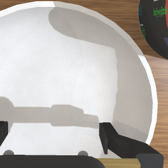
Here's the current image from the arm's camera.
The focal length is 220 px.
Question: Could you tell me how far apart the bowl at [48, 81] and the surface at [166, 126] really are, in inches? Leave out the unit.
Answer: 3.9

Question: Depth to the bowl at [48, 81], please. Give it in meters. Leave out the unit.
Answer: 0.159

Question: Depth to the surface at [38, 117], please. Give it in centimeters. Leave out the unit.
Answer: 16.5

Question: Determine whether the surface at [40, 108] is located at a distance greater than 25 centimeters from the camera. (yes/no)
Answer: no

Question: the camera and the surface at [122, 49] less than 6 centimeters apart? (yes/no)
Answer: no

